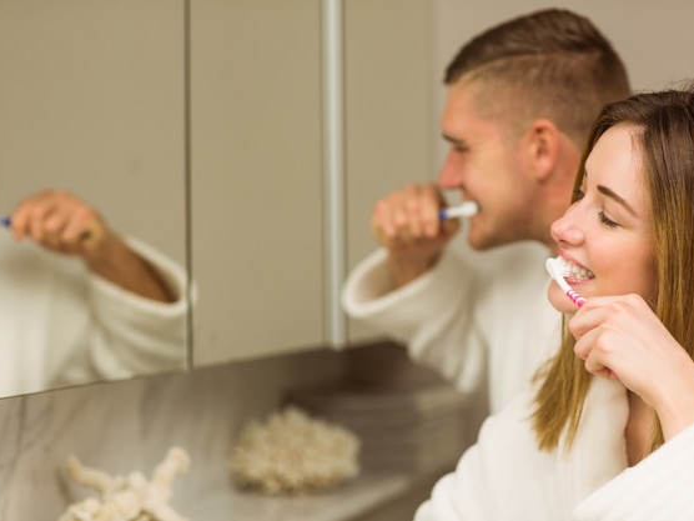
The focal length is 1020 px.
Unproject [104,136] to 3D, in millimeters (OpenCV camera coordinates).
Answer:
(-309, -157, 1301)

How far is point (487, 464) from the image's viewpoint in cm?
123

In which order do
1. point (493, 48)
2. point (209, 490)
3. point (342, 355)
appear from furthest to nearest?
point (342, 355) → point (209, 490) → point (493, 48)

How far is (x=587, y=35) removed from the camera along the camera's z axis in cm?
130

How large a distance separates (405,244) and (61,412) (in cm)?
54

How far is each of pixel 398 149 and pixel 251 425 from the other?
56 centimetres

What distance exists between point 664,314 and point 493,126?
411 mm

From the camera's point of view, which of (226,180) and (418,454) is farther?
(418,454)

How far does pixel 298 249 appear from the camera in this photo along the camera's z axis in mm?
1675

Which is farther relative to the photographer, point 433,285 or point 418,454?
point 418,454

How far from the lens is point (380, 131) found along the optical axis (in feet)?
5.59

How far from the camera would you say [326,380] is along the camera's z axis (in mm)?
2131

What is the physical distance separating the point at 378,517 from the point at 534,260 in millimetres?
599

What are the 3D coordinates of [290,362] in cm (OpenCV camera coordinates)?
(-11, 20, 202)

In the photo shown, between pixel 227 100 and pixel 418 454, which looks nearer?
pixel 227 100

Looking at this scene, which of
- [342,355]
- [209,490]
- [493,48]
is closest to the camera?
[493,48]

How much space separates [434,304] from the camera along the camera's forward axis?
61.1 inches

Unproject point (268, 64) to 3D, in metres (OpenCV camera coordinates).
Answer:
(-0.12, -0.30, 1.58)

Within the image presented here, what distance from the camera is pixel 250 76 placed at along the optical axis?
1.55 metres

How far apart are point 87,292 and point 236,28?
0.47 metres

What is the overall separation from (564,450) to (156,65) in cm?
72

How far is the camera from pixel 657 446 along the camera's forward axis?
3.38 feet

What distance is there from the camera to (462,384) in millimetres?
1578
